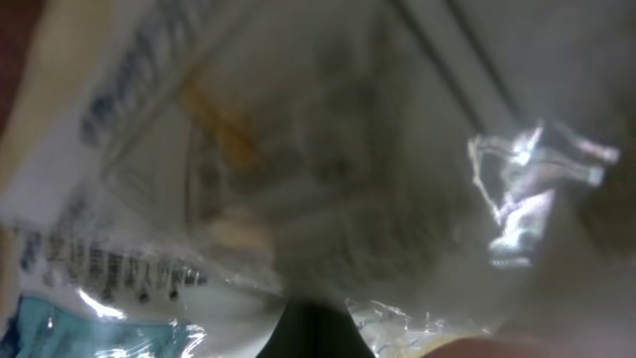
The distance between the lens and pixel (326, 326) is 2.6 in.
